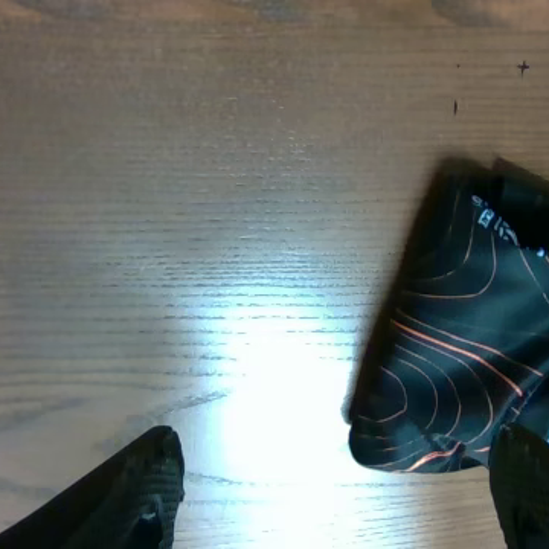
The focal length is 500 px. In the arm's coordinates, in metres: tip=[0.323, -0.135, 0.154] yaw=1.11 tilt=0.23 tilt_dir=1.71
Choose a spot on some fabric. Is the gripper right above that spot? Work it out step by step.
Fabric: pixel (542, 273)
Spot straight below the gripper: (274, 237)
Gap right in the picture ≈ 0.128 m
Gap up in the picture ≈ -0.013 m
Picture right, in the arm's axes = (cos(yaw), sin(yaw)) = (cos(1.11), sin(1.11)) = (0.445, 0.896)
Picture up, in the arm's axes = (-sin(yaw), cos(yaw)) = (-0.896, 0.445)
Move = gap right · picture right + gap up · picture up = 0.128 · (0.445, 0.896) + (-0.013) · (-0.896, 0.445) = (0.069, 0.109) m
Target = tip + move = (0.323, -0.135) + (0.069, 0.109) = (0.392, -0.026) m
Length of the move = √(0.069² + 0.109²) = 0.129 m
Lined up (within 0.02 m)? 0.129 ≥ 0.02, so no
